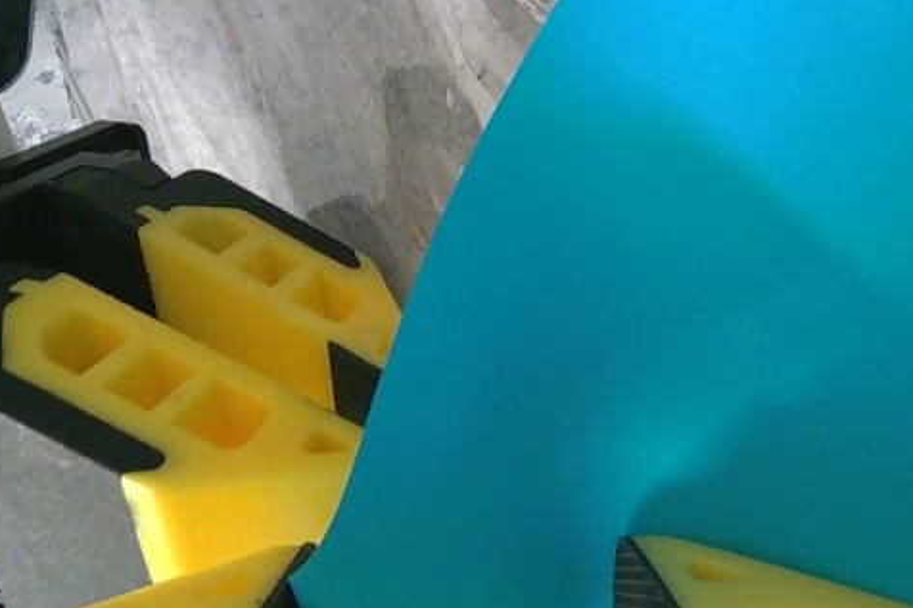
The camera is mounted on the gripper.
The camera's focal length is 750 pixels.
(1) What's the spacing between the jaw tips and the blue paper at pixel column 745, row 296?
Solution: 4.9 centimeters
